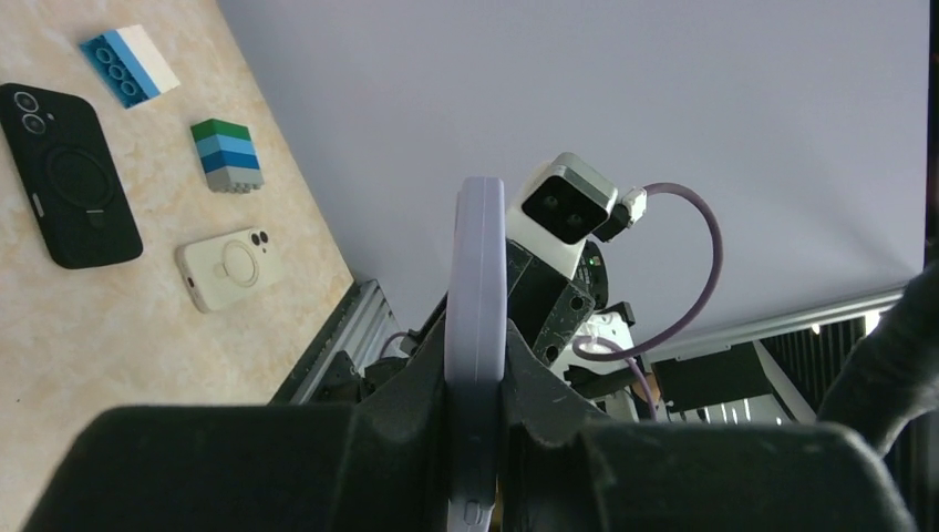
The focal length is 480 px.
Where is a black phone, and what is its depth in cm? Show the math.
Pixel: (76, 198)
Edges: (36, 87), (101, 265)
Size in pixels = sqrt((101 - 36)^2 + (265 - 87)^2) = 189 px
Physical size ≈ 15.2 cm
Distance = focal length * physical size / size in pixels = 480 * 15.2 / 189 = 38.6 cm
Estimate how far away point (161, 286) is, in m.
0.463
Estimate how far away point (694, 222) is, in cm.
81.6
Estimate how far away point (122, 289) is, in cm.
42.3
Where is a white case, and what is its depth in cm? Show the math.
Pixel: (229, 265)
Edges: (219, 236), (242, 299)
Size in pixels = sqrt((242 - 219)^2 + (299 - 236)^2) = 67 px
Physical size ≈ 7.6 cm
Distance = focal length * physical size / size in pixels = 480 * 7.6 / 67 = 54.4 cm
